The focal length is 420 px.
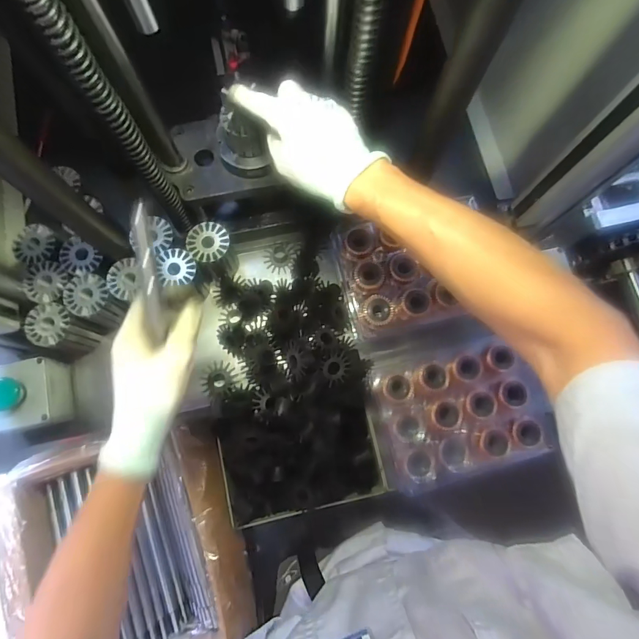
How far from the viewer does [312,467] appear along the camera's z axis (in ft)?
1.826

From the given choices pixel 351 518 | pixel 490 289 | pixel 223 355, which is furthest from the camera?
pixel 351 518

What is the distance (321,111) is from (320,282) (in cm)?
23.5

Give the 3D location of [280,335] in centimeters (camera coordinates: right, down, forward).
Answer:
(-5.3, 2.1, 55.7)

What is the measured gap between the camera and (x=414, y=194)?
0.347 metres

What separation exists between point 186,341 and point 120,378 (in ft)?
0.206

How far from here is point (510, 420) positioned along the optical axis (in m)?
0.507

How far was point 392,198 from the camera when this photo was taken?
0.352m

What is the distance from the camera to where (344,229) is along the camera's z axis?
1.766 ft

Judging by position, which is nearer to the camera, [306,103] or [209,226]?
[306,103]

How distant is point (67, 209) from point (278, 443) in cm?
35.9

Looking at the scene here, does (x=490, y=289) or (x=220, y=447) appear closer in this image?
(x=490, y=289)

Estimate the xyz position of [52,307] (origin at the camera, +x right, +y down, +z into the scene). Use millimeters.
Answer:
(-326, -15, 508)

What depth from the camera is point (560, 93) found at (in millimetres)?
498

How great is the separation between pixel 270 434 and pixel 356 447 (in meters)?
0.121

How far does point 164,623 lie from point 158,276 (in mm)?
465

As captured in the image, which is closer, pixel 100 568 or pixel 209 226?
pixel 100 568

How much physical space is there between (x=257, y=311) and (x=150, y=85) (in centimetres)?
51.5

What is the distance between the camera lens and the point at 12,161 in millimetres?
336

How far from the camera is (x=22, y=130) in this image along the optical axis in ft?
2.166

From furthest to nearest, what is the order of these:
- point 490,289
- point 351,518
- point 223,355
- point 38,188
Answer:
point 351,518
point 223,355
point 38,188
point 490,289

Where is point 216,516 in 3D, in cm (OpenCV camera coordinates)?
(-13.2, 25.2, 53.1)

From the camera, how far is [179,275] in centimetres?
52.2
